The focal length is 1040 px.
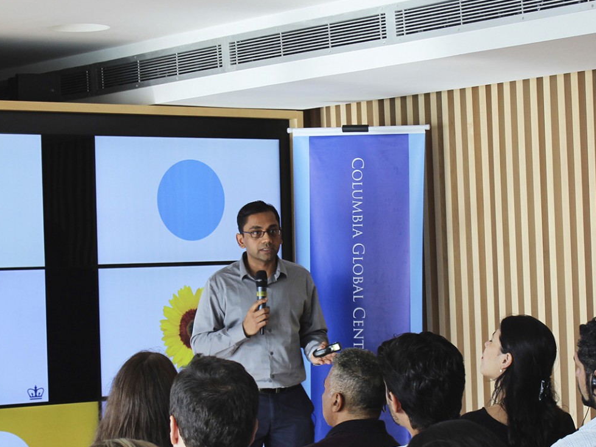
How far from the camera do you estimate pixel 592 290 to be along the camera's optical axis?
5.72 m

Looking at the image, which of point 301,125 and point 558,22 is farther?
point 301,125

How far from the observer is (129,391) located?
129 inches

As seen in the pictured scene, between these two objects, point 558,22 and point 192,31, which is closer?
point 558,22

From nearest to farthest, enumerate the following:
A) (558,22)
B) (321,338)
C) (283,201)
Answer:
(558,22), (321,338), (283,201)

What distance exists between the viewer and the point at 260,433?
210 inches

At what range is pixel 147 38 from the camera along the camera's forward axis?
21.2ft

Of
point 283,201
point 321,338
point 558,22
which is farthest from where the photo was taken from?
point 283,201

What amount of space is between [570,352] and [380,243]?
1.29 m

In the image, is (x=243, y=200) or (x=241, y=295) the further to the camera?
(x=243, y=200)

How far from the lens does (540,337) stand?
3.39m

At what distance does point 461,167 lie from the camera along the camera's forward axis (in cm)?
636

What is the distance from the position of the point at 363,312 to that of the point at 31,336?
196 cm

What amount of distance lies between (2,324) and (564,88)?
3.41 metres

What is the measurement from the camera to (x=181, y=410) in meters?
2.34

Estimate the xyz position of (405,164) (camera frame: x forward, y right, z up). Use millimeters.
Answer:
(6339, 650, 359)

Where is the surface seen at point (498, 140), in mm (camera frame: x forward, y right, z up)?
(6159, 1180, 488)

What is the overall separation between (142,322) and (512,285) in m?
2.21

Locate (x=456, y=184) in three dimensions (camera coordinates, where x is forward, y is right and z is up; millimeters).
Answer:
(6408, 972, 240)

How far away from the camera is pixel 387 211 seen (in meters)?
6.36

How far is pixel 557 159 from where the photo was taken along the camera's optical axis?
5880mm

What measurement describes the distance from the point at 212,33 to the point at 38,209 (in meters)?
1.45

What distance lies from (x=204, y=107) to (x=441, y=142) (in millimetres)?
1480
